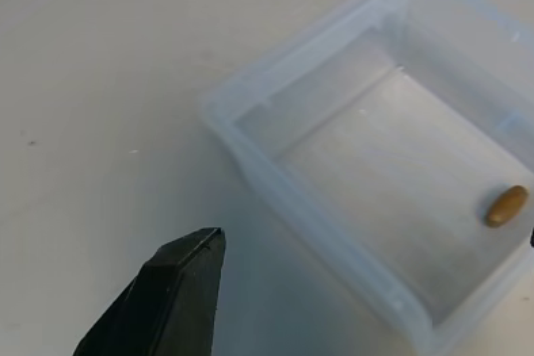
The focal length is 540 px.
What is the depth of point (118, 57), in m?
0.249
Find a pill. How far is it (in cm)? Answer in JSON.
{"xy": [510, 202], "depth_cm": 20.5}
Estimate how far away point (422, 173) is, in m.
0.218
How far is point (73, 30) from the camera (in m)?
0.258
